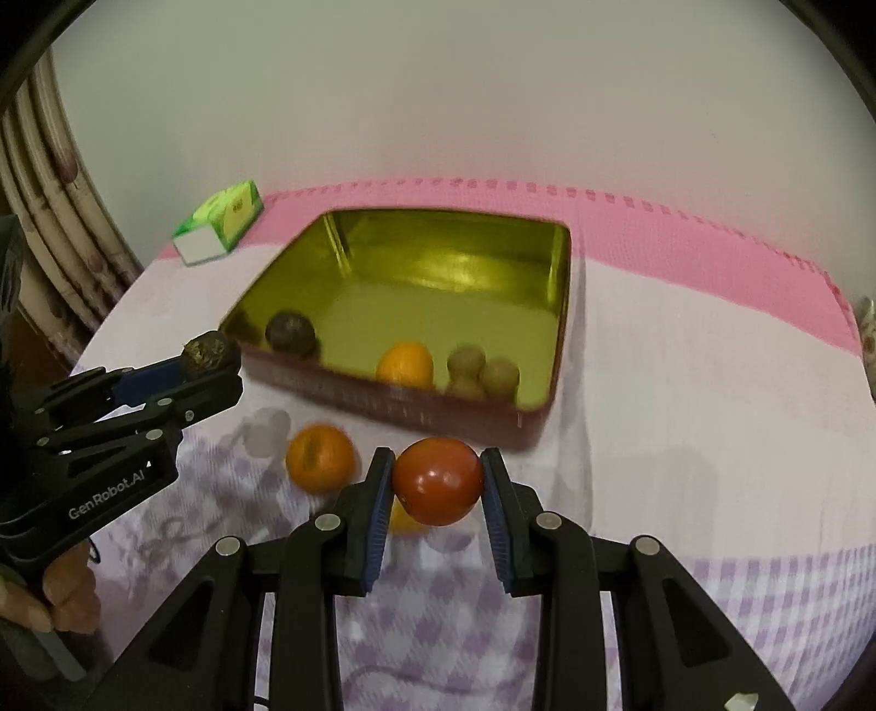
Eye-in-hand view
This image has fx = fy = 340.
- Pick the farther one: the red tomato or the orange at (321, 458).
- The orange.
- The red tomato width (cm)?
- ~3 centimetres.
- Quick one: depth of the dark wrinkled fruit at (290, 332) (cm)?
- ~24 centimetres.
